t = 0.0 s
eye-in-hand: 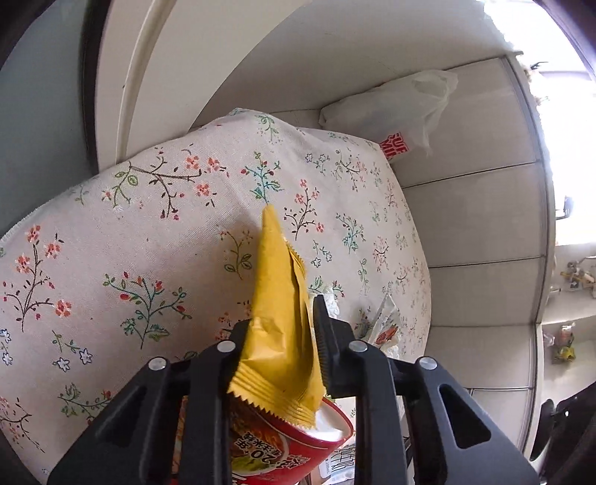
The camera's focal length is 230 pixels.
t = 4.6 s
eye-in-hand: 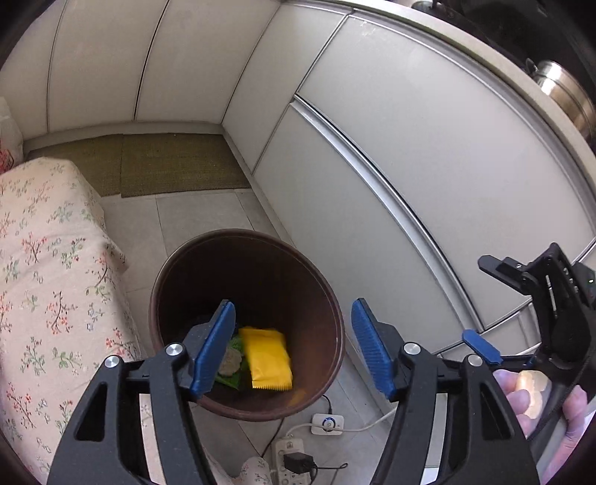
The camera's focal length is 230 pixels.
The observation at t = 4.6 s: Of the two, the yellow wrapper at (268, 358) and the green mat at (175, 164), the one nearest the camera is the yellow wrapper.
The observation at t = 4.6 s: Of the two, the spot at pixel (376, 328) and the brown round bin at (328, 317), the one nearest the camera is the spot at pixel (376, 328).
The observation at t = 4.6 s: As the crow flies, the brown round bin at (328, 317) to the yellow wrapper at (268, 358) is 11.5 cm.
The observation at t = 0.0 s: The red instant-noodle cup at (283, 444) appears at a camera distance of 6.7 cm.
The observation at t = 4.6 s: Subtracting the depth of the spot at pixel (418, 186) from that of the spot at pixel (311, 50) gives 10.2 cm.
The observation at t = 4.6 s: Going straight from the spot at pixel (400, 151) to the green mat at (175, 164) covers 74.8 cm.
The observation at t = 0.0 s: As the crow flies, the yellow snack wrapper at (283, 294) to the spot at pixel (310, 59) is 40.8 cm.
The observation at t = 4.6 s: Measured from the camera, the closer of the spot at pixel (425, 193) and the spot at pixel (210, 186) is the spot at pixel (425, 193).
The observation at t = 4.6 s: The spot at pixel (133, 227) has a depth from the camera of 52.9 cm.
